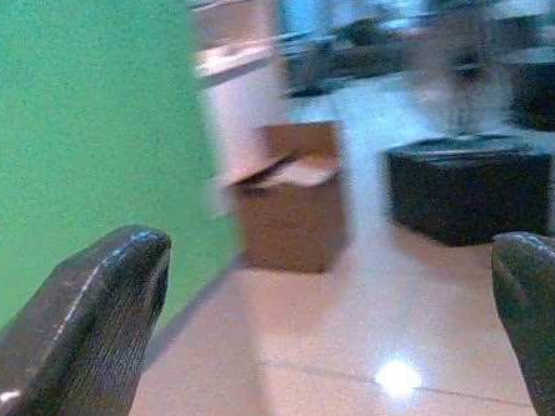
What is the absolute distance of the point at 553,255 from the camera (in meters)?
0.082

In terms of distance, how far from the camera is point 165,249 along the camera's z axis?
0.324 feet

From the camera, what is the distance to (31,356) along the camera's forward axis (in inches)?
2.46

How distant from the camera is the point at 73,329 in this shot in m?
0.067

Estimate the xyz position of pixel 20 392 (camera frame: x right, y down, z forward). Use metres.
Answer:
(-0.029, 0.021, 0.059)

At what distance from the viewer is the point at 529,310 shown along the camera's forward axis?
86 mm

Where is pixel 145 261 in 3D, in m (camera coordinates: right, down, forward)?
(-0.022, 0.009, 0.088)

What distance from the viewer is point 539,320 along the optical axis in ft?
0.272

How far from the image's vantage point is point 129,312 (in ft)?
0.270

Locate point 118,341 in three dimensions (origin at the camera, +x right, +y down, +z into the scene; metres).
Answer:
(-0.024, 0.021, 0.079)

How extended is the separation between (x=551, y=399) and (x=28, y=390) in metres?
0.077

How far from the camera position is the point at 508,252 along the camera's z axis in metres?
0.094

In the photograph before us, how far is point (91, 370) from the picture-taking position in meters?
0.070

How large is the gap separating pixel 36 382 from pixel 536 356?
0.250 feet
